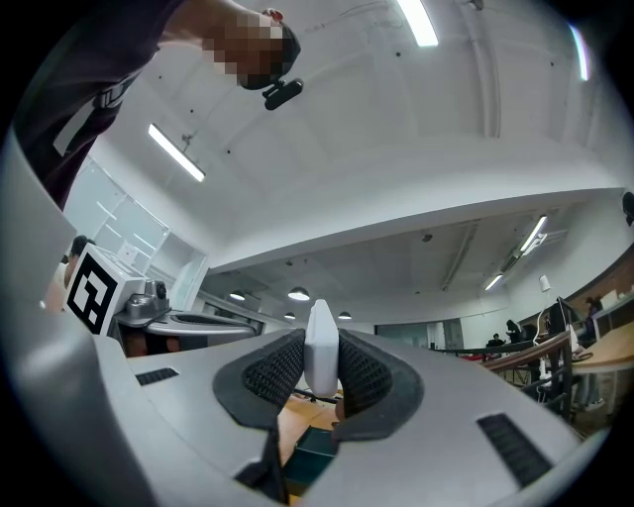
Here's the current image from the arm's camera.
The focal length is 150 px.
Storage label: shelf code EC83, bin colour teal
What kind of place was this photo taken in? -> It was taken indoors, in a large office or lab-like room with white walls and ceiling lights.
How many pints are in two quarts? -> Four pints
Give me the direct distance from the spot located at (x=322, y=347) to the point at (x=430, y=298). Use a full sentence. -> The point at (x=430, y=298) lies at a distance from the spot located at (x=322, y=347) of about 25.5 feet.
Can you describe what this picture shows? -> A wide fisheye view shows a grey gripper with black textured fingers holding a white object, with a person leaning over at the upper left and a bright white room with desks behind.
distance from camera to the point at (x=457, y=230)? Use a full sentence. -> Measured from the camera, the point at (x=457, y=230) is 9.8 feet away.
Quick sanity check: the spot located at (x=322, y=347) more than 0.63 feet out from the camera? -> no
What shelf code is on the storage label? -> EC83
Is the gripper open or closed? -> It is mostly closed, with its jaws pinched around a white object.
